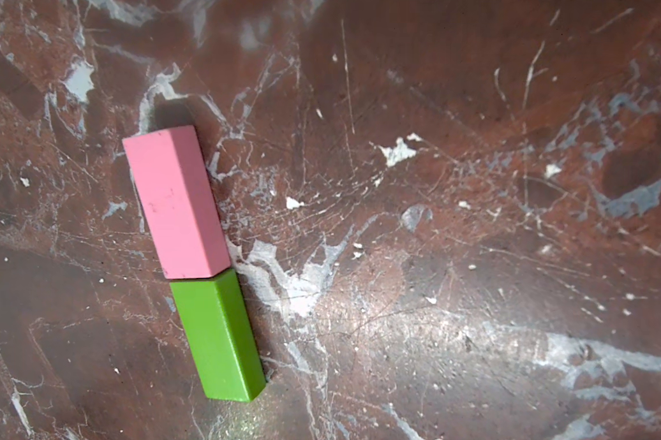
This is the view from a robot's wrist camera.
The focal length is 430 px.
Could you tell me whether the pink block at <164, 155> would fit into a gap 2 centimetres wide?
A: Yes B: No
B
How wide is the bright green wooden block at <210, 308> where the fingers would close on it?
A: 12.0 centimetres B: 6.2 centimetres C: 3.2 centimetres
C
What's the distance to the pink block at <164, 155> from the camera position?
A: 10.7 centimetres B: 6.5 centimetres C: 29.3 centimetres D: 17.7 centimetres
D
What's the biggest dimension of the bright green wooden block at <210, 308>?
A: 1.8 centimetres B: 3.3 centimetres C: 5.9 centimetres
C
